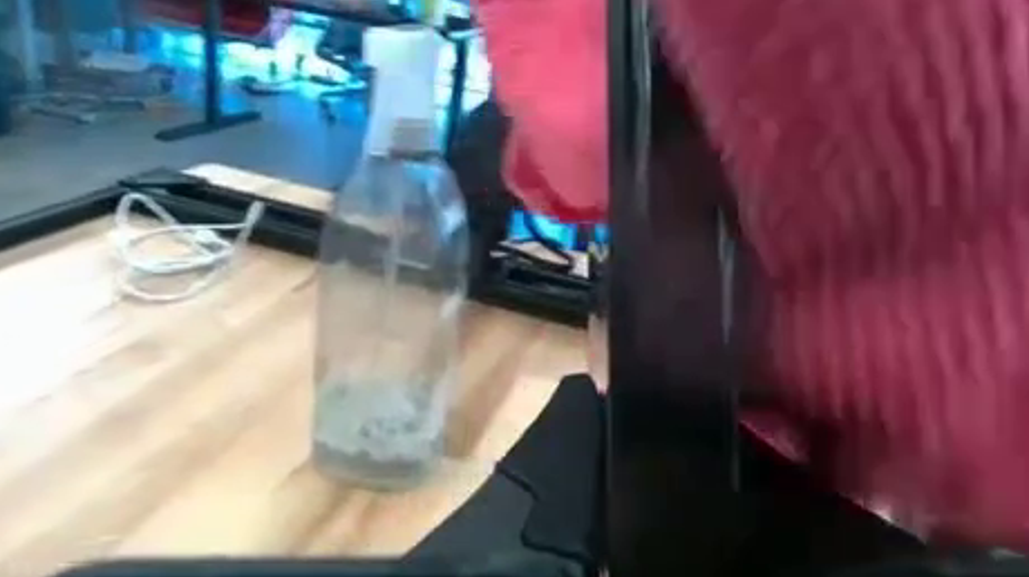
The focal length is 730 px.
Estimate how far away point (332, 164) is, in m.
3.442
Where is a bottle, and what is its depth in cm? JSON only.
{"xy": [397, 233], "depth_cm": 36.9}
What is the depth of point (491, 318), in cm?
64.1
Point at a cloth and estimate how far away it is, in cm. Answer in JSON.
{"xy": [1023, 222], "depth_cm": 7.4}
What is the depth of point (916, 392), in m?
0.079
